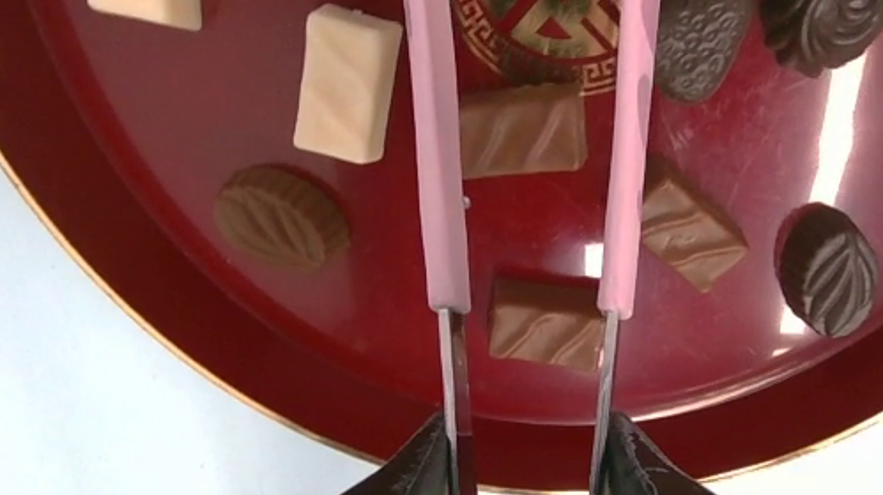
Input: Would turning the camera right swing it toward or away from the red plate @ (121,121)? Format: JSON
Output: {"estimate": "away from"}
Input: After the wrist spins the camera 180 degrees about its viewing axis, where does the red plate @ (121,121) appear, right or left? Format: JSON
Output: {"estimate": "right"}
